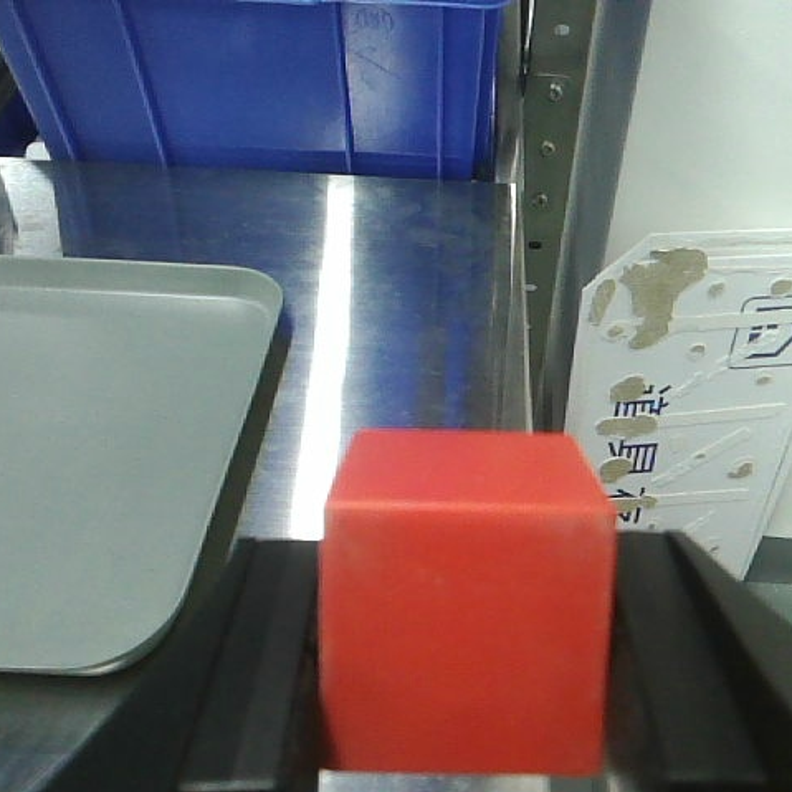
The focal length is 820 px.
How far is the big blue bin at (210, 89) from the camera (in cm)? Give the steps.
Real span ~ 31.2 cm
Edges: (22, 89), (493, 89)
Apparent span = 493 - 22 = 471 px
Distance = focal length * real span / apparent span = 820 * 31.2 / 471 = 54.3 cm
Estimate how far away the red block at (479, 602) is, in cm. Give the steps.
Real span ~ 3.2 cm
Edges: (321, 599), (611, 606)
Apparent span = sqrt((611 - 321)**2 + (606 - 599)**2) = 290 px
Distance = focal length * real span / apparent span = 820 * 3.2 / 290 = 9.0 cm
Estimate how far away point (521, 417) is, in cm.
39.5
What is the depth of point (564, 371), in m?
0.929
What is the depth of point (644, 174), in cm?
78.7
